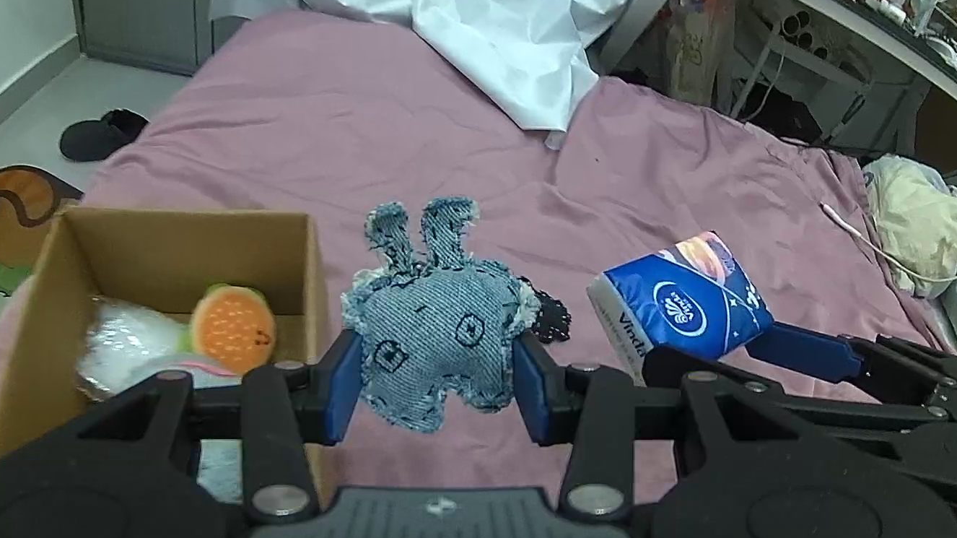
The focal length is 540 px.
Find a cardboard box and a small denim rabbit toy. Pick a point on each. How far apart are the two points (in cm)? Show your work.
Cardboard box: pixel (146, 258), depth: about 28.1 cm
Small denim rabbit toy: pixel (438, 323), depth: about 14.9 cm
Gap across the image: about 17.1 cm
Depth gap = 28.1 - 14.9 = 13.2 cm
Distance = sqrt(gap across the image^2 + depth gap^2) = sqrt(17.1^2 + 13.2^2) = 21.6 cm
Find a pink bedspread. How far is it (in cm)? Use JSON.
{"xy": [326, 118], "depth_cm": 49.9}
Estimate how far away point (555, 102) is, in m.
0.547
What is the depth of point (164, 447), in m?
0.067
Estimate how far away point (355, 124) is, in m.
0.499
